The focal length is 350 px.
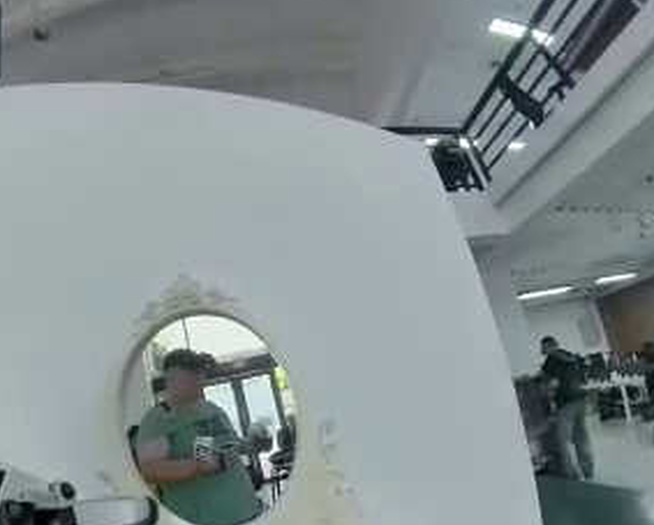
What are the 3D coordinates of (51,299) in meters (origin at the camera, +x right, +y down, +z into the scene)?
(-0.750, 0.052, 0.806)

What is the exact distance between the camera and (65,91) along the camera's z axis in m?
1.201

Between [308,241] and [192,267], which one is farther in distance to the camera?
[308,241]

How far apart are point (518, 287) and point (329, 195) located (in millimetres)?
4770

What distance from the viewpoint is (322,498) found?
27.53 inches

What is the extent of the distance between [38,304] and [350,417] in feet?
3.002

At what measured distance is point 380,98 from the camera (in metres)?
5.309

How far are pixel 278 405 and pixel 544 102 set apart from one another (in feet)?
11.102

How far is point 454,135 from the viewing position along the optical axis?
12.787ft

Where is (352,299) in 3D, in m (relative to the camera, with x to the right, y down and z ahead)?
(0.071, 0.099, 0.972)

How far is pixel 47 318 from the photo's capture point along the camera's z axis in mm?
780

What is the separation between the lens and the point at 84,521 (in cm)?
16.8

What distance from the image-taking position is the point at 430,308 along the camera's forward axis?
1021 mm

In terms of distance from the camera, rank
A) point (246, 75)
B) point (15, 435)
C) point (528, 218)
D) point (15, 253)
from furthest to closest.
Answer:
point (246, 75) > point (528, 218) > point (15, 253) > point (15, 435)

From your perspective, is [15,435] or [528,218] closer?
[15,435]

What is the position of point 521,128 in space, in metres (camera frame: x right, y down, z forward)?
(1.846, -1.375, 3.334)

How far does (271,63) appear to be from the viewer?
481.0 cm

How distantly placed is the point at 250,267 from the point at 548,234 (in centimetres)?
382.4

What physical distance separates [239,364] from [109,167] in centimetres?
76.6

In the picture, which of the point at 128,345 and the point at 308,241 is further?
the point at 308,241

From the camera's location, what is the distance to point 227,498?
2.295ft

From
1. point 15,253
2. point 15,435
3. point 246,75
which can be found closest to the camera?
point 15,435

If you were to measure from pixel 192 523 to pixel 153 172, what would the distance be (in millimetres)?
1032
